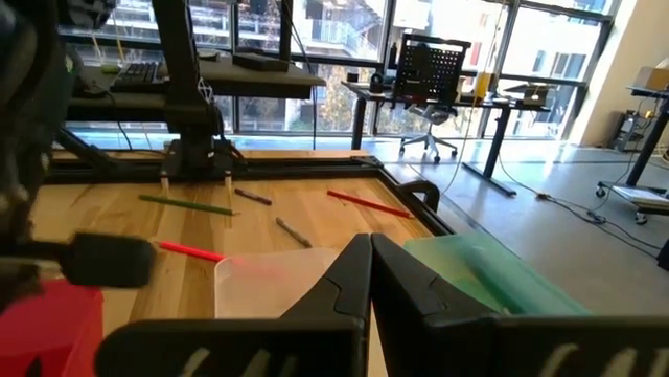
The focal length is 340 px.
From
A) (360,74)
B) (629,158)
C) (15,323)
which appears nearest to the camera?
(15,323)

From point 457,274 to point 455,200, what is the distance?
2.51 m

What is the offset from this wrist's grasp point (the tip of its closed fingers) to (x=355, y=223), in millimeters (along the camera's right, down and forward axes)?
(14, 38, 445)

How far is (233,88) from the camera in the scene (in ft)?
3.21

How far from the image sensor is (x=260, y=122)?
3.48 meters

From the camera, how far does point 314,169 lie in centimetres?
71.5

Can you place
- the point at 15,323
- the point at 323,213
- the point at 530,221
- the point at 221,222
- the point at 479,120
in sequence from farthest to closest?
the point at 479,120 > the point at 530,221 > the point at 323,213 > the point at 221,222 > the point at 15,323

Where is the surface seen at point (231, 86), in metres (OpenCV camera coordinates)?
(-0.315, -0.295, 0.975)

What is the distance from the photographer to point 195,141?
2.033 feet

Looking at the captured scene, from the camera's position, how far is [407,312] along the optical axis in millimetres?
66

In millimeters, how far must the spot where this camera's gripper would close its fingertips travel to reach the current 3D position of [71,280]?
156

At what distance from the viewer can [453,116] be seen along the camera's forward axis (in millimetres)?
3654

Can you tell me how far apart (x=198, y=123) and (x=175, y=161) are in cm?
9.3

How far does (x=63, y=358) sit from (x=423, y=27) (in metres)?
3.90

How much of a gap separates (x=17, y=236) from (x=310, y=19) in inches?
139.62

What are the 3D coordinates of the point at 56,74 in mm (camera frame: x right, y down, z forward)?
(-137, -55, 161)

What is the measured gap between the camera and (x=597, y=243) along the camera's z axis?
93.58 inches

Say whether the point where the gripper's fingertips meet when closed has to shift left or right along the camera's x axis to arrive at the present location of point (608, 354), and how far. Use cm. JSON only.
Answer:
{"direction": "right", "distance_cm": 1.7}

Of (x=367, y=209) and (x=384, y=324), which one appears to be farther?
(x=367, y=209)

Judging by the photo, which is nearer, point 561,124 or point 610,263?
point 610,263

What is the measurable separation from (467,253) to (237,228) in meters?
0.32

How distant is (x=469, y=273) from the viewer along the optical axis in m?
0.45

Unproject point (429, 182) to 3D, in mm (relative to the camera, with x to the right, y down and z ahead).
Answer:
(169, -11, 649)

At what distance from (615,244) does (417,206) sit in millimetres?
2565

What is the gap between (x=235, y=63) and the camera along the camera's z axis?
3.639ft

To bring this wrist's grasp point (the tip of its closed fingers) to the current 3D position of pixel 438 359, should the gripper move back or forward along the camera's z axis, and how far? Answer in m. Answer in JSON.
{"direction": "back", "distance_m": 0.057}

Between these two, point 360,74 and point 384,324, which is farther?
point 360,74
